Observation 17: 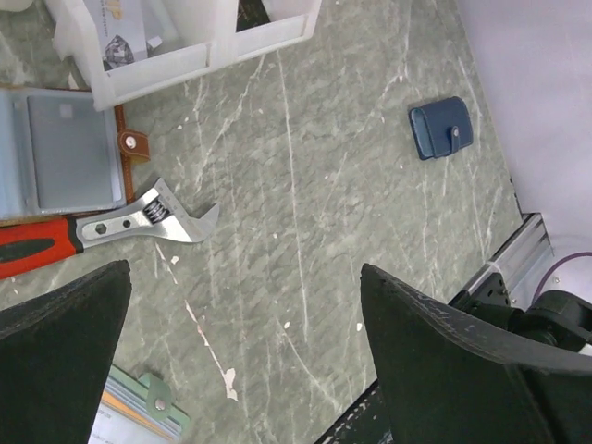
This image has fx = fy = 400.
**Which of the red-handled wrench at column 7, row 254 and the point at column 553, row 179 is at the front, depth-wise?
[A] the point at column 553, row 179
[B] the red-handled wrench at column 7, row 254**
B

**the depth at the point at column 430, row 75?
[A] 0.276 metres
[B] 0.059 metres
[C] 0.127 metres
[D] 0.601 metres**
D

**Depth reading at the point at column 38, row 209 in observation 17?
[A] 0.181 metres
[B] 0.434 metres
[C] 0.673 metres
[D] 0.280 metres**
D

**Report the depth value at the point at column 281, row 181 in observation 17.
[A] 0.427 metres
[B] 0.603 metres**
A

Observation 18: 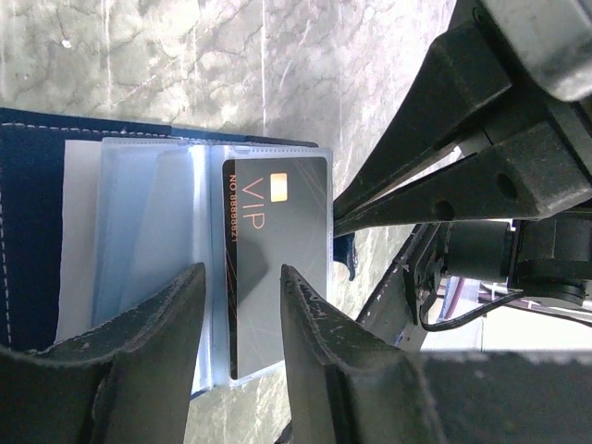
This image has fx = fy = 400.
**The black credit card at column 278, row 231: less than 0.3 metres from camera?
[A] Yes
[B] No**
A

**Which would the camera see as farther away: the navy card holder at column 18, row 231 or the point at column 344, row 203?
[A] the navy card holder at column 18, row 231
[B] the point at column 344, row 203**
B

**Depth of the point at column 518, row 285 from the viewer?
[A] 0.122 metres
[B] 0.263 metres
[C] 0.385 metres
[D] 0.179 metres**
C

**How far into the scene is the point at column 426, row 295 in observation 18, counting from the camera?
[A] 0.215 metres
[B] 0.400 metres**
B

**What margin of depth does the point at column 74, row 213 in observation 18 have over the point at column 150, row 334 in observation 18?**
0.028 metres.

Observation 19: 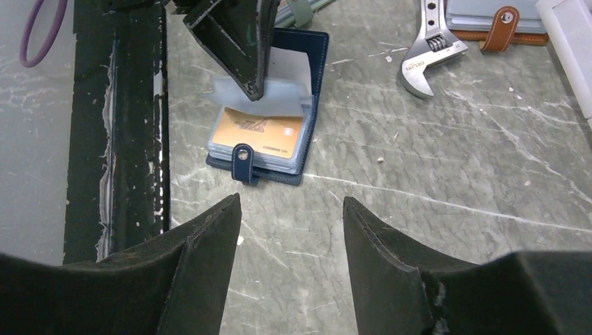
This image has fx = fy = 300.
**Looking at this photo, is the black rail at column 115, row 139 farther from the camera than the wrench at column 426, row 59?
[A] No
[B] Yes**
B

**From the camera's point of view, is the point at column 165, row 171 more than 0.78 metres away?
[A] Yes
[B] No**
B

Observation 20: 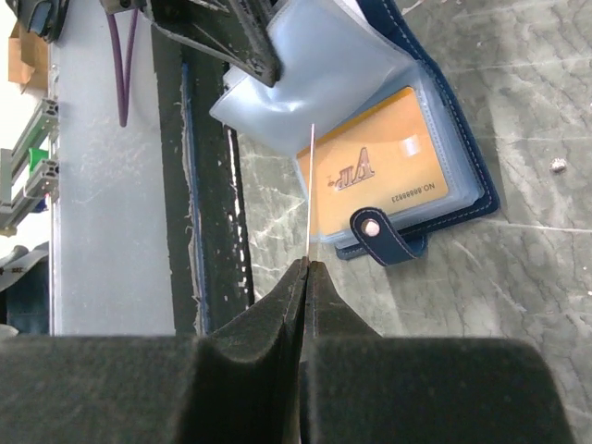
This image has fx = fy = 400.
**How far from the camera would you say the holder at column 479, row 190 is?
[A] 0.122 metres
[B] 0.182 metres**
B

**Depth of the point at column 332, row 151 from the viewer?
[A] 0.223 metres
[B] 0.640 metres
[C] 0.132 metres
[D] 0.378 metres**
A

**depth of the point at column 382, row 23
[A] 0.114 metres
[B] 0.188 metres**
B

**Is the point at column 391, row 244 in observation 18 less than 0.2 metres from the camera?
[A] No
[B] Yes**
A

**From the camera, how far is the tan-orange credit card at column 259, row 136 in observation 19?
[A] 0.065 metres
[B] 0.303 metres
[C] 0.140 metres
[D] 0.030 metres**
B

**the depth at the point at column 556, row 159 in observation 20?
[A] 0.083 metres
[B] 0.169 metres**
B

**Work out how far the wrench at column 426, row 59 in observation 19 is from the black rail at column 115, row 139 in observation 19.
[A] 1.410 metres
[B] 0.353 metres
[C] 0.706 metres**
B

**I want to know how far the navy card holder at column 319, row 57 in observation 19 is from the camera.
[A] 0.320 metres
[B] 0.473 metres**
A

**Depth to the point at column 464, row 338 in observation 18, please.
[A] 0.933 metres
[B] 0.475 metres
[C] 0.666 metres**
C

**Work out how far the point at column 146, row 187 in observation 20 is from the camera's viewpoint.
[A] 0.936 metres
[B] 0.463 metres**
B

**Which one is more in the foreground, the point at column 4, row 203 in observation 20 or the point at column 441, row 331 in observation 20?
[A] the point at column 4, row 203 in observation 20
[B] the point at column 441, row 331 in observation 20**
B

